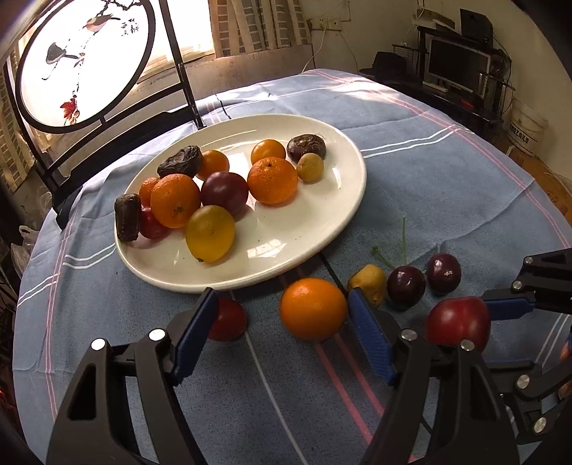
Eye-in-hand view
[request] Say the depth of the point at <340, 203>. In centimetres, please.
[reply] About 16.8 cm.
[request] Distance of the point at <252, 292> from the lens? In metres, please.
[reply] Close to 0.151 m.
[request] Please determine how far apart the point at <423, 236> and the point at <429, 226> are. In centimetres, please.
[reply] Around 2.2 cm, point to point.
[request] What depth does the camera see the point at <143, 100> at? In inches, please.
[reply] The point at <143, 100> sits about 10.9 in away.
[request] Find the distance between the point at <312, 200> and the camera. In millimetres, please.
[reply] It's roughly 193 mm from the lens.
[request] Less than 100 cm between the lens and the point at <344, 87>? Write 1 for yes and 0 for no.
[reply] 1
